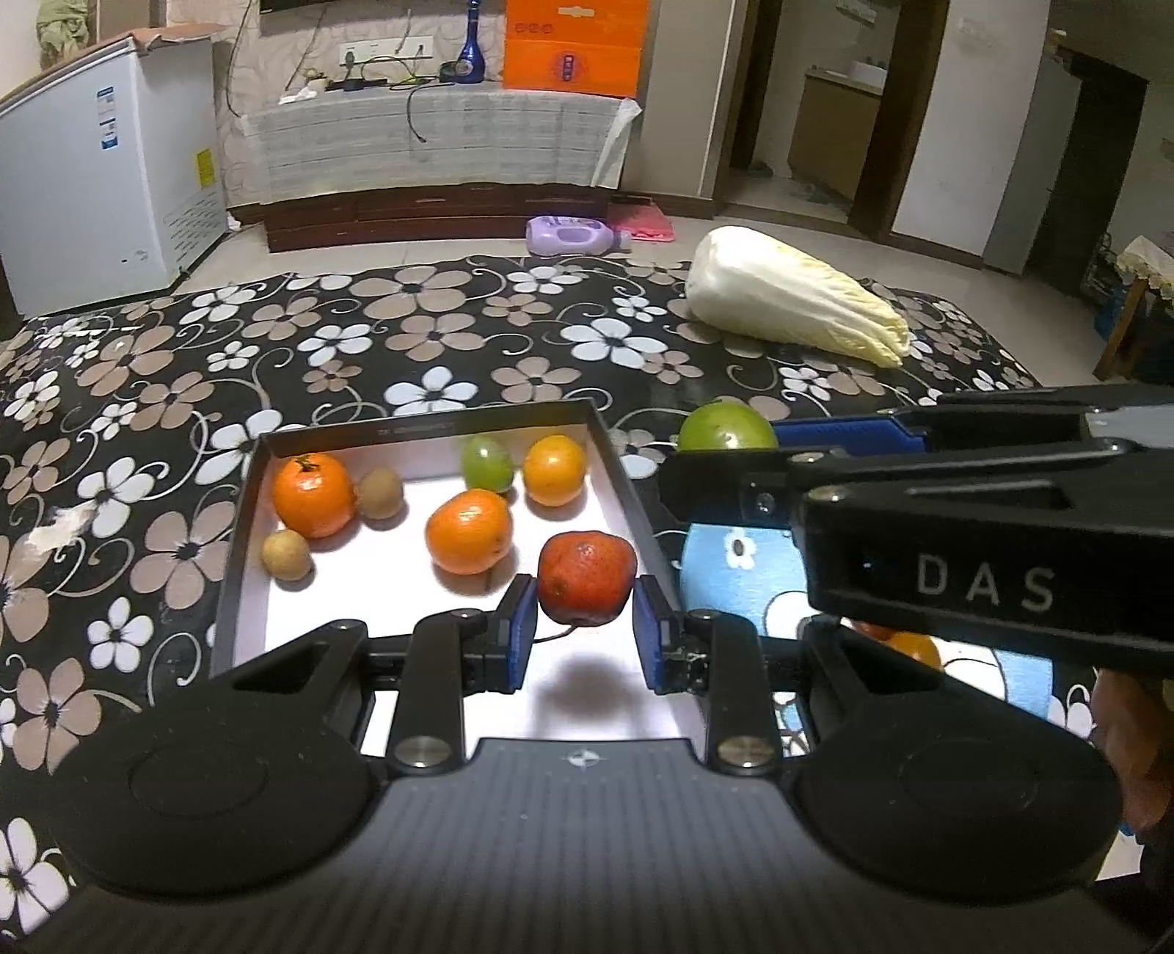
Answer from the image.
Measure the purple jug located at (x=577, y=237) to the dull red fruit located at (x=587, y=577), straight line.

roughly 159.1 centimeters

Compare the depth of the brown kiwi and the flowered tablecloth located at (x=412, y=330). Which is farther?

The flowered tablecloth, I'd say.

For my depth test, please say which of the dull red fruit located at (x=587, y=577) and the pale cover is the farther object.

It's the pale cover.

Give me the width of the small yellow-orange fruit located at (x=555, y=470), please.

My estimate is 3.2 centimeters.

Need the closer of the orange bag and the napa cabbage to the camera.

The napa cabbage, I think.

